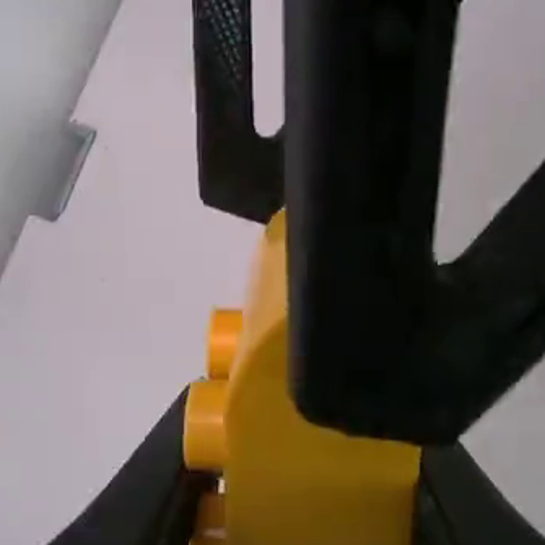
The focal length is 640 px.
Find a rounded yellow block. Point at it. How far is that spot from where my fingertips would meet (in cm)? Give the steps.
Where the fingertips would meet: pixel (298, 410), depth ≈ 9.5 cm
Rounded yellow block: pixel (207, 394), depth ≈ 7.4 cm
Forward = object depth - fingertip depth = 7.4 - 9.5 = -2.1 cm
Right of the fingertips ≈ -1.1 cm
Down from the fingertips ≈ -1.0 cm
Total distance = √(forward² + right² + down²) = √((-2.1)² + (-1.1)² + (-1.0)²) = 2.6 cm
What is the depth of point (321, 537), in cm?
6.4
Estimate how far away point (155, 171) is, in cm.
37.5
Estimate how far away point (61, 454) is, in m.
0.338
